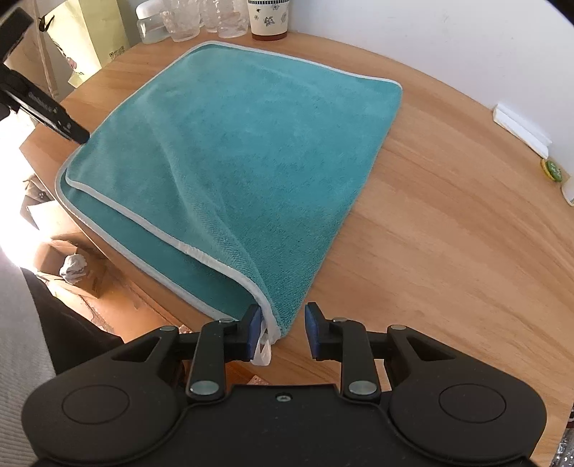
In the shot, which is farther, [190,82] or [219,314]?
[190,82]

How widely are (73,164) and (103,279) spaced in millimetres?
893

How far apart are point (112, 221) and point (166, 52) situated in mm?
376

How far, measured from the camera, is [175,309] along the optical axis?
182mm

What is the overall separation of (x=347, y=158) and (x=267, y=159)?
0.072 meters

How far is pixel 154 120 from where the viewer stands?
0.266m

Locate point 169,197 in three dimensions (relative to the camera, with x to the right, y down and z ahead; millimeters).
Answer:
(-100, -41, 218)

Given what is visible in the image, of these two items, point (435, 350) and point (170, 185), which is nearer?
point (435, 350)

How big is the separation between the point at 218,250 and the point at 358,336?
13.5 centimetres

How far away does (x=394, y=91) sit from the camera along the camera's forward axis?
0.902 feet

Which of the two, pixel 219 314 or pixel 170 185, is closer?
pixel 219 314

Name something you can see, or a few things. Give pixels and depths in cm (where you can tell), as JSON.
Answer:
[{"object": "white tag", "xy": [264, 347]}, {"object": "paper bag", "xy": [93, 42]}, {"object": "flowered ceramic cup", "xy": [268, 18], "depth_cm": 31.8}, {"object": "white box", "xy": [520, 127]}, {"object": "towel", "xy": [250, 143], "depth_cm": 24.0}]

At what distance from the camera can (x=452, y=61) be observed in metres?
0.263

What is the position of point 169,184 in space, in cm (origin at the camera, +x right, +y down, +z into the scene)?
(-10.4, -5.4, 22.3)

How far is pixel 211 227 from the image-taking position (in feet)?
0.664

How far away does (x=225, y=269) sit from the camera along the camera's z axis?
18.5cm

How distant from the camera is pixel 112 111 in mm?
290

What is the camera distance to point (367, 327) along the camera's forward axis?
16.9cm
